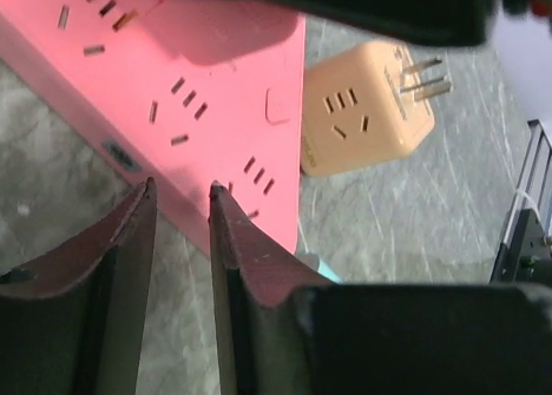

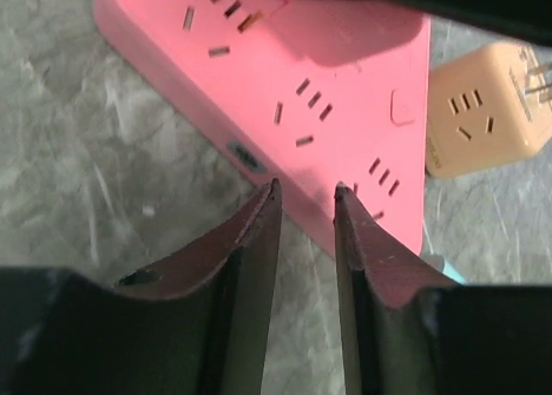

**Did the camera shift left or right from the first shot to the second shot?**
left

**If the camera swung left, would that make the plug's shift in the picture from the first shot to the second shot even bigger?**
yes

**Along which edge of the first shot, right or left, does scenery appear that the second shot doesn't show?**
right

